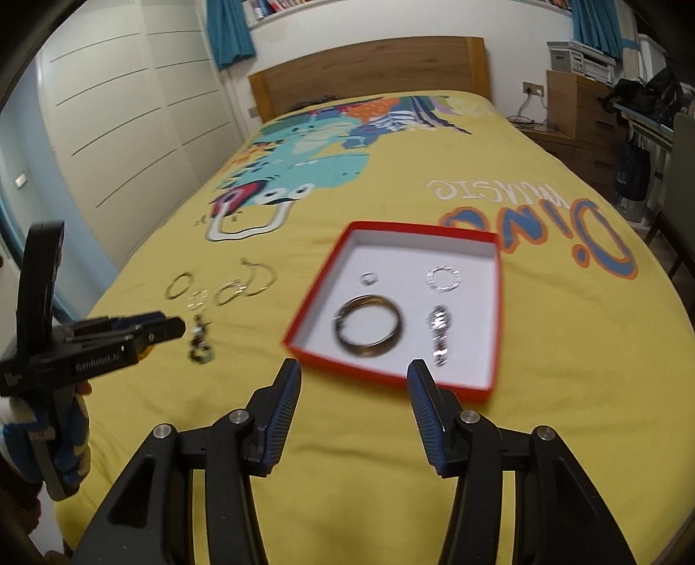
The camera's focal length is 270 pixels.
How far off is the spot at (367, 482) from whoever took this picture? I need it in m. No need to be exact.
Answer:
0.18
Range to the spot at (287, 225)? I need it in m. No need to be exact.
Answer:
0.48
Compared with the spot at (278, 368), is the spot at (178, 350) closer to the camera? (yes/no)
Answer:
no
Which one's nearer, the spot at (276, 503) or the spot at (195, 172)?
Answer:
spot at (276, 503)
